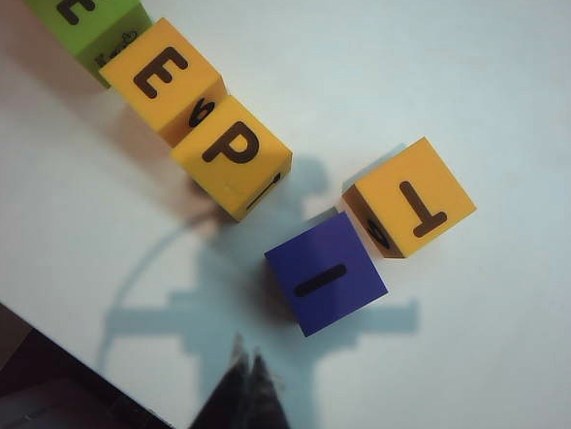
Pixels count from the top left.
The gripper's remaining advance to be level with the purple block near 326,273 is 12 cm.
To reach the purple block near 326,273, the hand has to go right.
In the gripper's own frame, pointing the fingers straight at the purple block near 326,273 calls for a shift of 3 cm to the right and 8 cm down.
